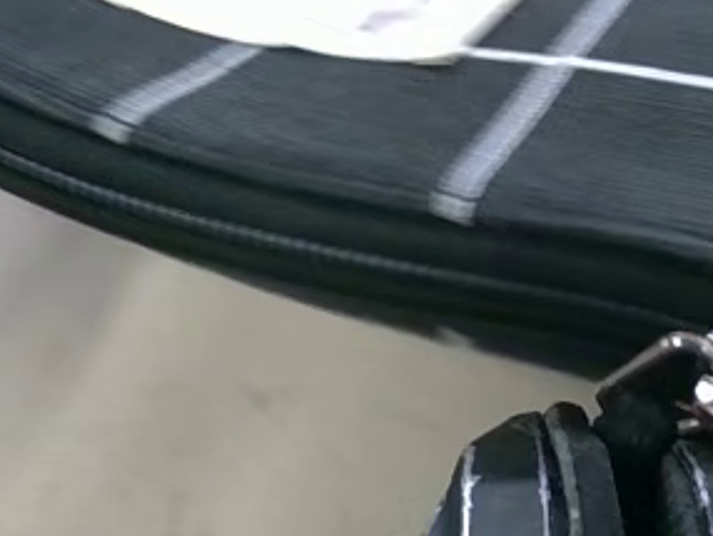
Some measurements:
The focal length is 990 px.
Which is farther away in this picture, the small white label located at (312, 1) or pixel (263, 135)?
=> The small white label located at (312, 1), it's more distant.
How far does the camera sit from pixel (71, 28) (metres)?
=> 0.143 m, roughly.
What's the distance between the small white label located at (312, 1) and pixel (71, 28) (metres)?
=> It comes to 0.033 m.
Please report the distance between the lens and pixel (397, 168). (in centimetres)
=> Estimated at 10.5 cm.
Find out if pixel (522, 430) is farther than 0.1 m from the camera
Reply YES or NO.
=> NO
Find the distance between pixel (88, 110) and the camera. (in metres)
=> Roughly 0.124 m.
